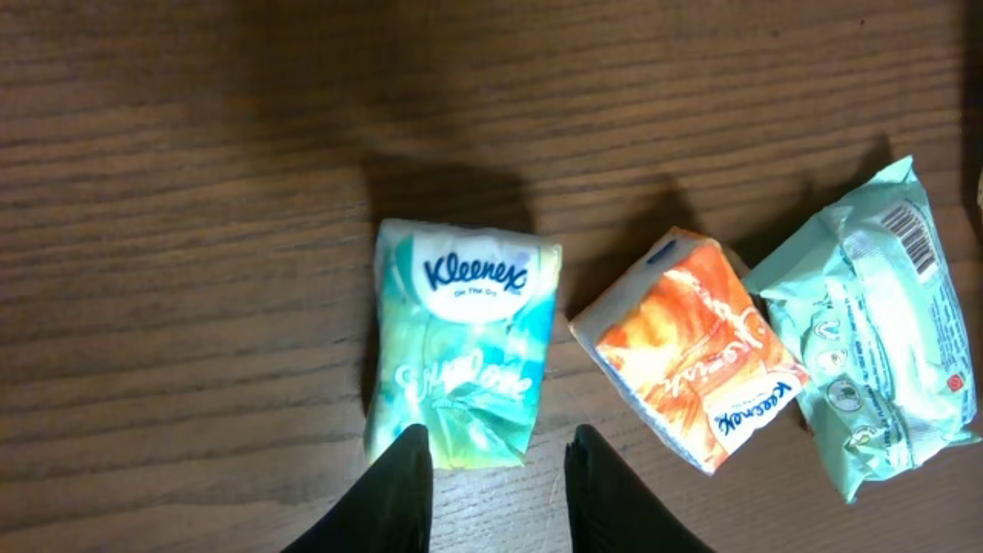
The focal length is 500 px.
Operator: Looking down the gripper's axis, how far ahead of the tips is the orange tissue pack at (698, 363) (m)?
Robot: Counting only the direction the gripper points, the orange tissue pack at (698, 363) is ahead of the jaw tips by 0.063 m.
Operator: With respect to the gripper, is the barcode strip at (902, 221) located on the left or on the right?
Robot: For alignment with the barcode strip at (902, 221), the direction of travel is right.
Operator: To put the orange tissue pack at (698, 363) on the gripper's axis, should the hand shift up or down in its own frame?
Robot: In the gripper's own frame, pointing straight at the orange tissue pack at (698, 363) requires the gripper to move down.
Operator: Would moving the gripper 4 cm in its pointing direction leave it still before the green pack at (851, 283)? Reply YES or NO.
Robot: YES
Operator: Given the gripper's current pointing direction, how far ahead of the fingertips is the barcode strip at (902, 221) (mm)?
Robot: To be level with the barcode strip at (902, 221), the gripper must still advance 99 mm.
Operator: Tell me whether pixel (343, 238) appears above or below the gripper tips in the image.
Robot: In the image, pixel (343, 238) is above the gripper tips.
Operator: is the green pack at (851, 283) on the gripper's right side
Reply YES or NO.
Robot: YES
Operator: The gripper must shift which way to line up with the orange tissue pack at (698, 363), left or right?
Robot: Relative to the end effector, the orange tissue pack at (698, 363) falls on the right.
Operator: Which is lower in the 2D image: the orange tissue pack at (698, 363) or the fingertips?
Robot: The fingertips are lower in the 2D image.
